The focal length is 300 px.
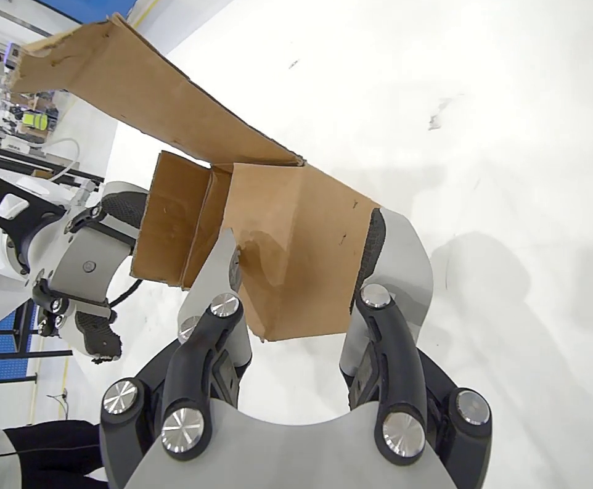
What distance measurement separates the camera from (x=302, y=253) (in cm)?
13.3

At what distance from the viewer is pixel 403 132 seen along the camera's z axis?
0.18 m

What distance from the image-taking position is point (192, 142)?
13.5 centimetres

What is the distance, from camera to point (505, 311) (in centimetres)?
13.6

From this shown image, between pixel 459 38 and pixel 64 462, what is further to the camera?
pixel 64 462

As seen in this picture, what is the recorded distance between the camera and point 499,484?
0.13 m

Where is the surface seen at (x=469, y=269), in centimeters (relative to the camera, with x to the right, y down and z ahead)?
(8.5, 1.4, 14.9)

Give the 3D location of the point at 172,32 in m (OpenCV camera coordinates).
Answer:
(-1.029, -1.700, 2.293)

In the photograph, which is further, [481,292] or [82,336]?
[82,336]

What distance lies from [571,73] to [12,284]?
0.48 m

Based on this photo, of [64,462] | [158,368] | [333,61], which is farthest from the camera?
[64,462]

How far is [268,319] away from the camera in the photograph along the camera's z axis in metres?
0.13

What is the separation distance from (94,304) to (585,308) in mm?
285

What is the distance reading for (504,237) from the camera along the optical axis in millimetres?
140

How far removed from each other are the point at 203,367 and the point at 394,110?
0.614 feet

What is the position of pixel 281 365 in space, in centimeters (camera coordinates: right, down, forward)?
(-1.5, 9.1, 22.8)

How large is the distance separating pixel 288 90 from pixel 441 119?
15.4 centimetres

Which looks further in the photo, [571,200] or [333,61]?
[333,61]

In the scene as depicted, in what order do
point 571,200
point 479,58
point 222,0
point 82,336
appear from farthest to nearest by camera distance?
point 222,0, point 82,336, point 479,58, point 571,200

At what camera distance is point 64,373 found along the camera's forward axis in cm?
231.8

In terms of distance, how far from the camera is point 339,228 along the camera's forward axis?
14.2cm

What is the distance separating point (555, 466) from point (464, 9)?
239 mm

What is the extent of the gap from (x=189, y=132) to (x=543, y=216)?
164mm
